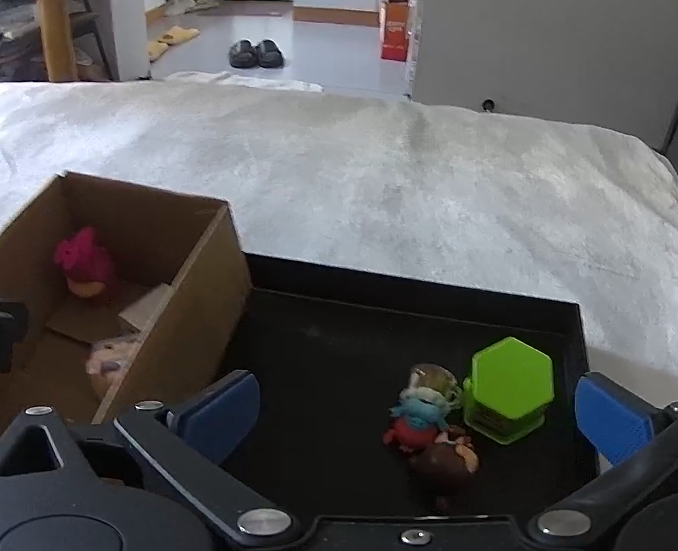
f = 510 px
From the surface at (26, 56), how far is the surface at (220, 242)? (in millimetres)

1450 millimetres

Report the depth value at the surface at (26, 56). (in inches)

48.7 inches

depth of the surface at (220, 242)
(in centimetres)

30.0 centimetres

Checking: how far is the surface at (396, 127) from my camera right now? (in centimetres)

62.0 centimetres

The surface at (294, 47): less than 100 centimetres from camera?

No

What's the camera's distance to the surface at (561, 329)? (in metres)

0.348 metres

